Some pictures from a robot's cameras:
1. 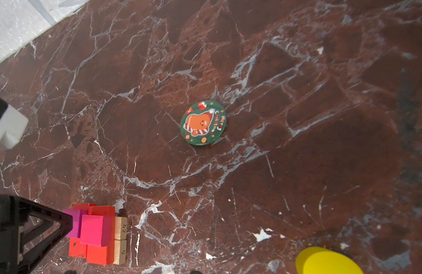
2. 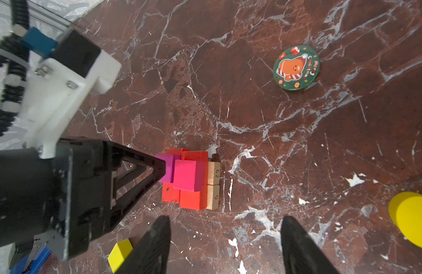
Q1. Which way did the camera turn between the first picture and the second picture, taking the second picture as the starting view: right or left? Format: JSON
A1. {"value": "right"}

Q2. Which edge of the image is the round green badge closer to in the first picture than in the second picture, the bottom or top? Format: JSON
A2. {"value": "bottom"}

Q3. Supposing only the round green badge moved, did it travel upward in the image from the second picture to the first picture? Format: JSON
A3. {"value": "no"}

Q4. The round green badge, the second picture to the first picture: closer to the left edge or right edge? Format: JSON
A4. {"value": "left edge"}

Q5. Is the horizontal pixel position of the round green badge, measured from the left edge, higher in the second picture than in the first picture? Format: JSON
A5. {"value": "yes"}

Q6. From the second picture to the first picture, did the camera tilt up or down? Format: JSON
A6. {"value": "up"}

